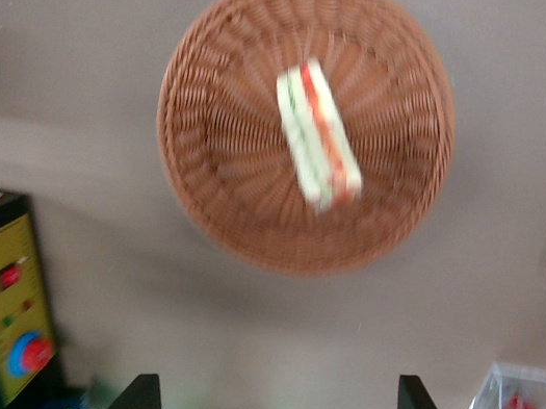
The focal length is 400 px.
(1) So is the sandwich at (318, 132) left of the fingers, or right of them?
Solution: Right, I think.
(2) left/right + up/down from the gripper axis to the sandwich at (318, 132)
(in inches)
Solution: It's 0.7in right and 4.8in up in the gripper's frame.
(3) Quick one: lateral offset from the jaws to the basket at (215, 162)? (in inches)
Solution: Close to 3.8in left.
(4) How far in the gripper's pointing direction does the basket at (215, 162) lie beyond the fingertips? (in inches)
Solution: It's 12.5in.
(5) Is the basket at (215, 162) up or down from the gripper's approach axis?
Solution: For pointing at the basket at (215, 162), the required vertical shift in the end effector's frame is up.
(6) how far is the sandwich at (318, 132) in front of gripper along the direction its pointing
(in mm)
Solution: 219mm forward.
